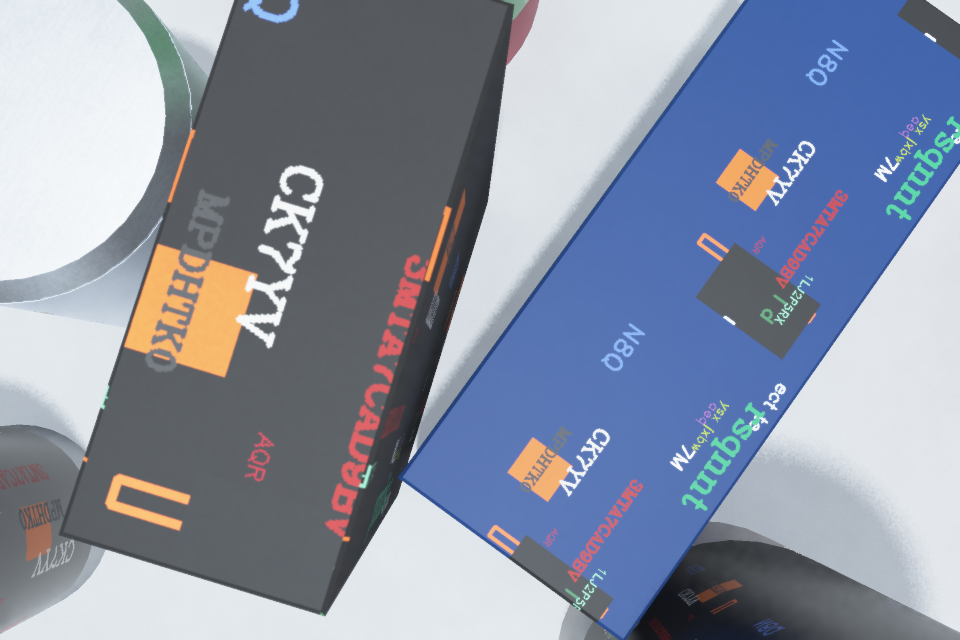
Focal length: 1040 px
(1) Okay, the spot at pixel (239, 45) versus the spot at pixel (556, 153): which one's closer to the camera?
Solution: It's the spot at pixel (239, 45).
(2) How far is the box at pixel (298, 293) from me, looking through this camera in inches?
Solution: It's about 5.9 inches away.
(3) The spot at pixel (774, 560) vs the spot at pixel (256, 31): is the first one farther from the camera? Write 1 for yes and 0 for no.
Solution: 1
